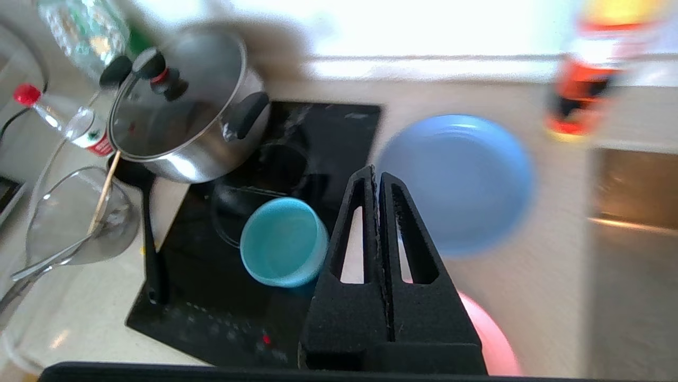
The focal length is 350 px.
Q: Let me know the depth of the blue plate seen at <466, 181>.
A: 458 millimeters
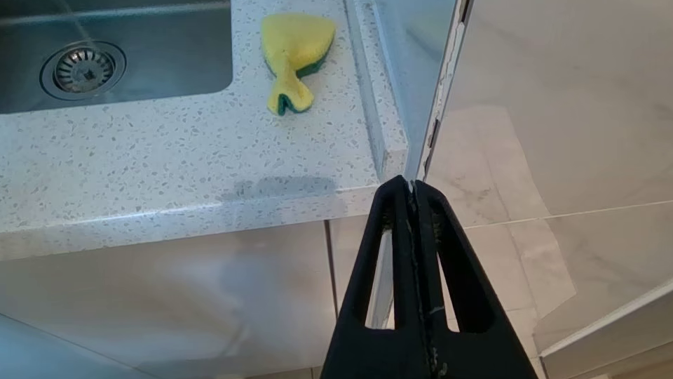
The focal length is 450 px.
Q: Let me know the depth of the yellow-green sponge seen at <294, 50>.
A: 357 millimeters
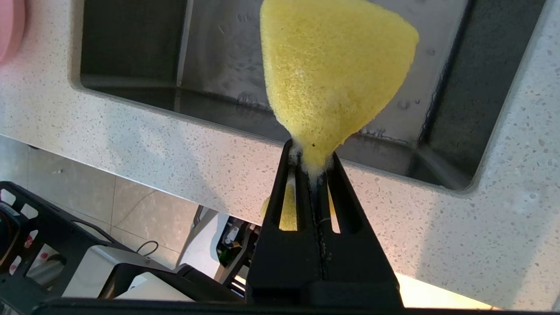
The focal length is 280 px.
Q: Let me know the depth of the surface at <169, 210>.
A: 1484 millimeters
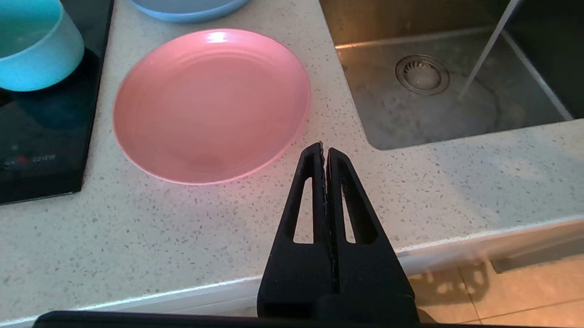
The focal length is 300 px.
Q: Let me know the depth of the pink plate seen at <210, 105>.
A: 345 millimeters
